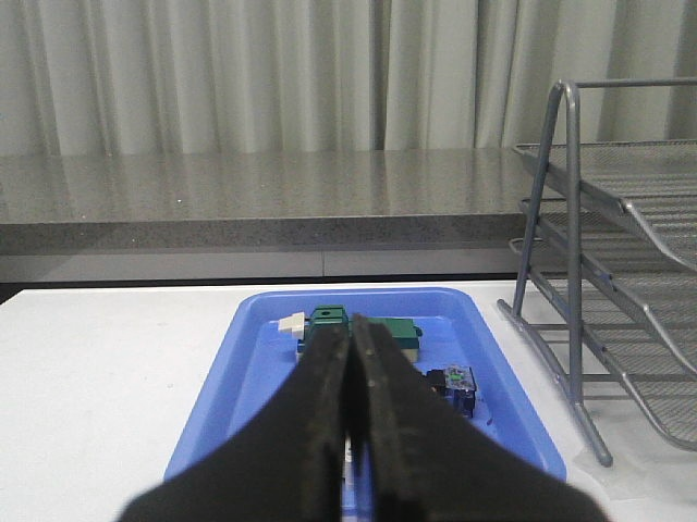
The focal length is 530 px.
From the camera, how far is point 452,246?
0.718 meters

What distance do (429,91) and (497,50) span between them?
163 mm

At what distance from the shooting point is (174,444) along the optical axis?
1.401 ft

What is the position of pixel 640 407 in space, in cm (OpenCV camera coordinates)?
(19.7, 11.5, 36.4)

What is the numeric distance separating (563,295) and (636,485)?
164 millimetres

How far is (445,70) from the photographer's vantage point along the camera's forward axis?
3.828 ft

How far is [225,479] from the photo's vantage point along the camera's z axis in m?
0.062

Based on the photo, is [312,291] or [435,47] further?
[435,47]

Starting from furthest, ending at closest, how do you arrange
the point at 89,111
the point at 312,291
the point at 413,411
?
the point at 89,111 > the point at 312,291 > the point at 413,411

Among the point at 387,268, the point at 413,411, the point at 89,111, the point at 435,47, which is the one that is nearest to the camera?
the point at 413,411

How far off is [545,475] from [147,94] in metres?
1.303

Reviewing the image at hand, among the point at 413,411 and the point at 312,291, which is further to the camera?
the point at 312,291

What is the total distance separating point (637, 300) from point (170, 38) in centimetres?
109.2

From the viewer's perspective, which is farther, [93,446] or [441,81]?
[441,81]

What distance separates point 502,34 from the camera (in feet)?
3.741

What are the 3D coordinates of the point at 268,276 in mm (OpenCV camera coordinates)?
(-112, 55, 741)

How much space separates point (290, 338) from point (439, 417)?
51.4 cm

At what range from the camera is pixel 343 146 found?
1.249 meters

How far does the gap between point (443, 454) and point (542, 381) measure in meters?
0.475

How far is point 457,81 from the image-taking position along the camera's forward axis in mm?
1177

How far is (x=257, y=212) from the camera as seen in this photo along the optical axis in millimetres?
734

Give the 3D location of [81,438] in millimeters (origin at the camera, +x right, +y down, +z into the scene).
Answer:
(-217, 163, 436)

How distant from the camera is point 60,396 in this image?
0.492 metres
